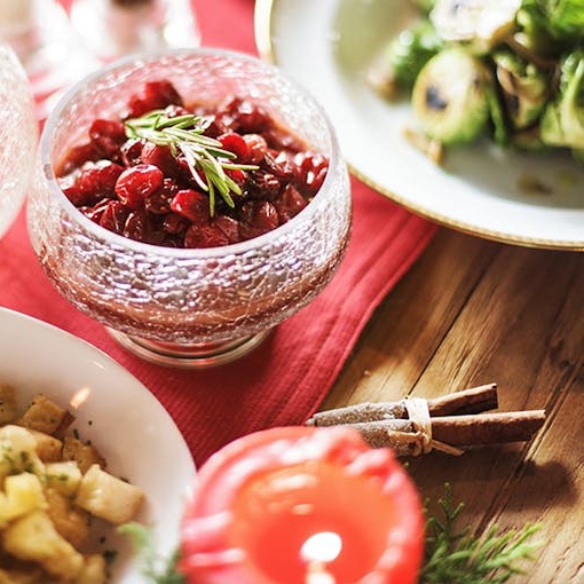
please estimate depth for the rosemary sprig at (191,151)
Answer:
About 616 millimeters from the camera.
What's the depth of the cinnamon stick bundle in this frame?
Answer:
The depth is 630 millimeters.
what is distance of the glass dessert bowl at (197,274) to the camera
Answer:
Looks like 599 millimeters.
Depth reading at the cinnamon stick at (452,431)?
Answer:
It's 629 millimeters away.
Depth of the halved brussels sprout at (452,96) from the viewer?
Answer:
716 millimeters or so.
How far from the halved brussels sprout at (452,96) is the cinnamon stick at (452,431)?
Answer:
Somewhere around 164 millimeters.
What's the 3D distance the cinnamon stick bundle at (435,423) to the point at (570,12)?
Answer:
Approximately 184 millimeters.
